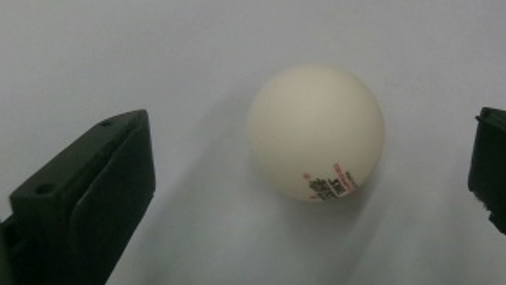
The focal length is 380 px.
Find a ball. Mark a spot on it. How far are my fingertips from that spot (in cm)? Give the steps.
Where the fingertips would meet: pixel (306, 128), depth: about 11.4 cm
Ball: pixel (316, 118), depth: about 9.4 cm
Forward = object depth - fingertip depth = 9.4 - 11.4 = -2.0 cm
Right of the fingertips: about 0.1 cm
Down from the fingertips: about -0.4 cm
Straight-line distance = sqrt(forward^2 + right^2 + down^2) = sqrt((-2.0)^2 + 0.1^2 + (-0.4)^2) = 2.0 cm
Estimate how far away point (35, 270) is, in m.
0.060
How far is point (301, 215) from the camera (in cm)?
11.8
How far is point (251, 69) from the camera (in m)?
0.147
